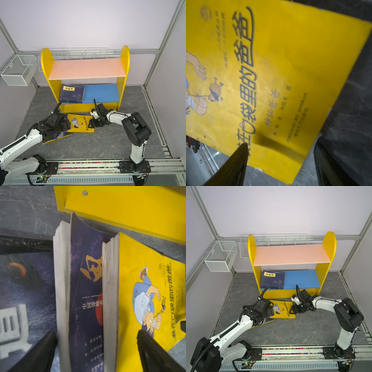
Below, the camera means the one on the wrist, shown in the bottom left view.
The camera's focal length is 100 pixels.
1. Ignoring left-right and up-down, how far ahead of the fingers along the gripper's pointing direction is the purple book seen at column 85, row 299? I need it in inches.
0.7 inches
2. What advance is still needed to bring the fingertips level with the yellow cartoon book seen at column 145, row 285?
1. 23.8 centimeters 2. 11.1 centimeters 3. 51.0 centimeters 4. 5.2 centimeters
4. 5.2 centimeters
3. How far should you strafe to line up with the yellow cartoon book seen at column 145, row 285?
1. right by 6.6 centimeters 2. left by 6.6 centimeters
1. right by 6.6 centimeters
